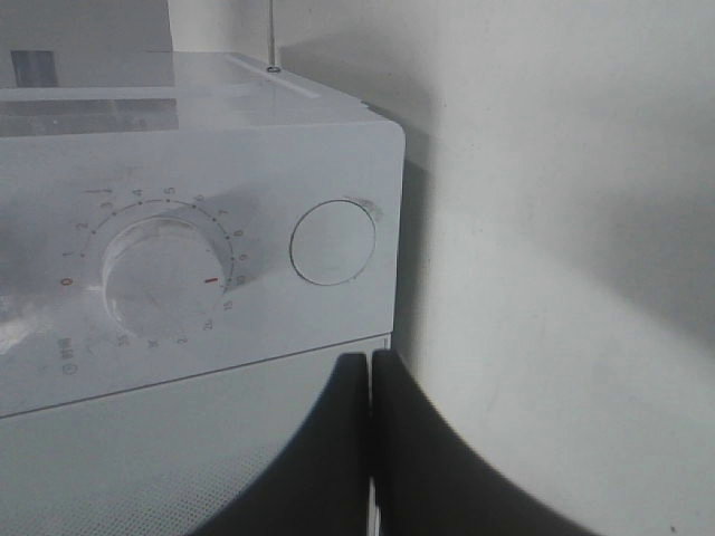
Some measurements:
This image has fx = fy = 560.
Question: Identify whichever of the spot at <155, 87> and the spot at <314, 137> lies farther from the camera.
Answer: the spot at <155, 87>

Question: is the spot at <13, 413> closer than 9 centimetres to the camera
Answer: nope

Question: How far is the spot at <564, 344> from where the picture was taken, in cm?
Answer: 16.7 centimetres

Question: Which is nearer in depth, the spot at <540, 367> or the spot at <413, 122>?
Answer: the spot at <540, 367>

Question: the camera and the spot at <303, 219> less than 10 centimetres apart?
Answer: nope

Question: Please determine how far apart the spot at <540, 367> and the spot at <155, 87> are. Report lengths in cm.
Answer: 20.1 centimetres

